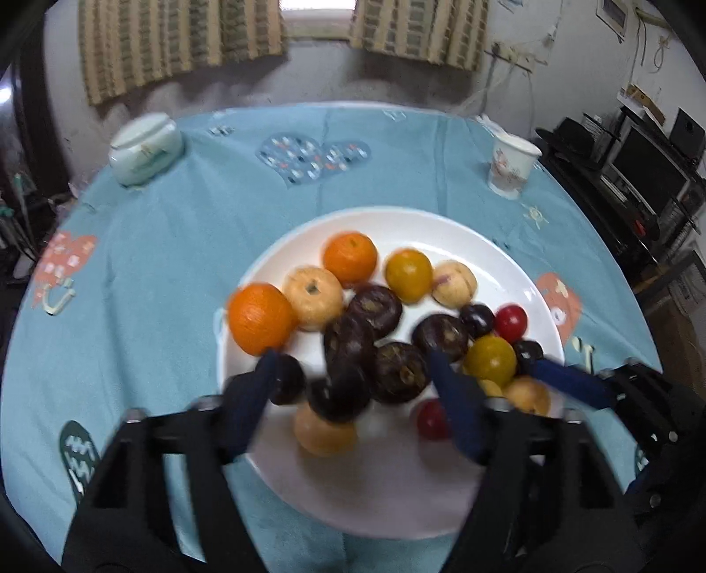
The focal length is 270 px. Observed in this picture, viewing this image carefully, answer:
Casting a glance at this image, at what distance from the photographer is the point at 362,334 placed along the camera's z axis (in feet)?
0.504

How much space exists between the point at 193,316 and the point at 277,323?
0.103 m

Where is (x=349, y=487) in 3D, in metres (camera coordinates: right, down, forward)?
(-0.002, 0.126, 0.129)

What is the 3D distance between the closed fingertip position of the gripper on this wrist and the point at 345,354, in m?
0.019

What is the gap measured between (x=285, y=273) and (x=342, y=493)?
15.9 centimetres

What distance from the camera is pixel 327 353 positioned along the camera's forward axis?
0.154 metres

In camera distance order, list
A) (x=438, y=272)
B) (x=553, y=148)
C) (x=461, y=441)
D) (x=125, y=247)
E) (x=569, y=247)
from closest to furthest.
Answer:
(x=461, y=441) < (x=438, y=272) < (x=125, y=247) < (x=569, y=247) < (x=553, y=148)

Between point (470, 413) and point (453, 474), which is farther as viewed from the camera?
point (453, 474)

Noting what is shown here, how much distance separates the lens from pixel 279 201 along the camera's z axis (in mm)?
287

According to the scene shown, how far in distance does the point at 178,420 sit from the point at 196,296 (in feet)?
0.543

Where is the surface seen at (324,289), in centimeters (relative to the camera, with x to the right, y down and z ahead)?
(-1.9, 0.7, 18.5)

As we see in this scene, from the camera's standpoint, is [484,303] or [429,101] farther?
[429,101]

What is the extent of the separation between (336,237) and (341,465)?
0.163m

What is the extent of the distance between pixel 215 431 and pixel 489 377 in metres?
0.160

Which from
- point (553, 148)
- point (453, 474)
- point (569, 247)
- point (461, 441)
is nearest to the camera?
point (461, 441)

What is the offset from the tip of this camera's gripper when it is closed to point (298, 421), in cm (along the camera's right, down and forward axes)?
(-3.0, 4.3, 0.2)

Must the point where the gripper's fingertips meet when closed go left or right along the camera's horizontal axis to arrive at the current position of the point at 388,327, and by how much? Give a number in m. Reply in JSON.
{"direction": "right", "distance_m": 0.025}

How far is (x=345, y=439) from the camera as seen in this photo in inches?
5.17

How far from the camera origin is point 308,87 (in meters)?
0.795

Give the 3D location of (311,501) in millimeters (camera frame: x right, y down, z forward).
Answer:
(-22, 120, 108)

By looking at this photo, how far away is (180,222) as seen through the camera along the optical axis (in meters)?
0.259

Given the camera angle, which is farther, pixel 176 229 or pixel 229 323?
pixel 176 229

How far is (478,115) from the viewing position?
875 millimetres

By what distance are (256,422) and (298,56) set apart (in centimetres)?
103.8

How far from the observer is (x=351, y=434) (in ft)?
0.442

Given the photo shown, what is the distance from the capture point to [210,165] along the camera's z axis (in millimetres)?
325

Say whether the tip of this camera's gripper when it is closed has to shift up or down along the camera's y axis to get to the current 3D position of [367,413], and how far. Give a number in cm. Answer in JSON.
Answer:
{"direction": "down", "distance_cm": 5.4}
